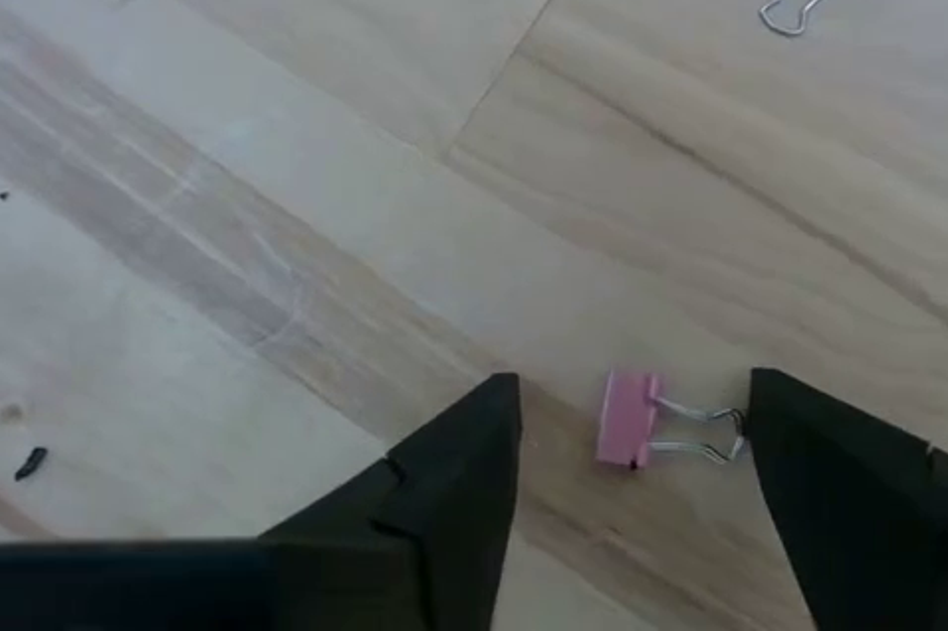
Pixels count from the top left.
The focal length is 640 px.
Input: How far the fingers are from the small pink binder clip at column 627, row 419? Give it in cm.
Output: Approx. 0.6 cm
